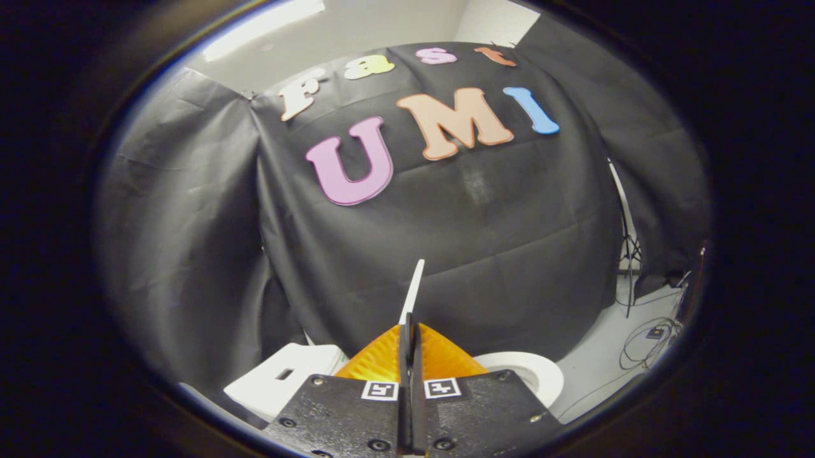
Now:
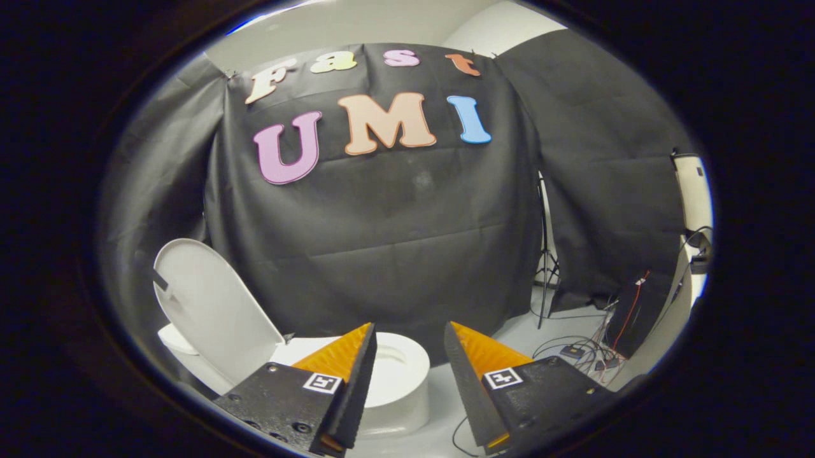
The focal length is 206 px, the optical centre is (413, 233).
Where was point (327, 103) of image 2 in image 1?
[384, 107]
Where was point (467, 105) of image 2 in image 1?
[524, 96]
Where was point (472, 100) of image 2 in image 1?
[526, 90]
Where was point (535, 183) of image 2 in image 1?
[607, 168]
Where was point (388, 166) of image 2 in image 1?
[473, 169]
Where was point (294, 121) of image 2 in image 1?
[351, 130]
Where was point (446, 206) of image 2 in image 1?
[545, 205]
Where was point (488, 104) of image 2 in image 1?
[540, 93]
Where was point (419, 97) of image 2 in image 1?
[478, 91]
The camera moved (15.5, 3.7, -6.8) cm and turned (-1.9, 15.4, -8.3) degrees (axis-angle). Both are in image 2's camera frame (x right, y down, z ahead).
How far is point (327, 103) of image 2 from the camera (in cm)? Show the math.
In image 1: (384, 107)
Lens distortion: too large to triangulate
Depth ≈ 63.3 cm
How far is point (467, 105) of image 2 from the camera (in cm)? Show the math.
In image 1: (524, 96)
Lens distortion: too large to triangulate
Depth ≈ 76.4 cm
